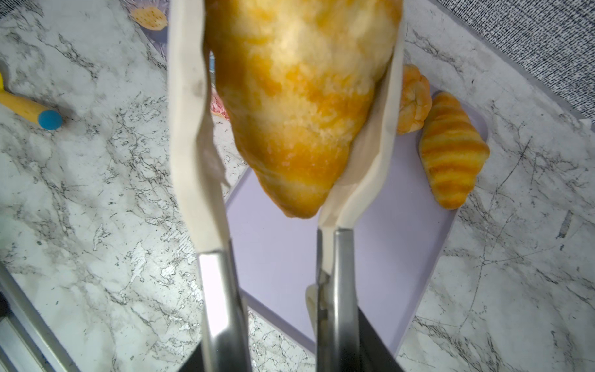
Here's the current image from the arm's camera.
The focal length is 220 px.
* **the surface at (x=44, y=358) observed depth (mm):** 260
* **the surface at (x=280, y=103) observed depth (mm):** 65
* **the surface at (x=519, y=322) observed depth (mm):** 291
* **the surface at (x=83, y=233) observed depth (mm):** 284
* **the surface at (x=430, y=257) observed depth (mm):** 293
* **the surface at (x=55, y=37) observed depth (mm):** 327
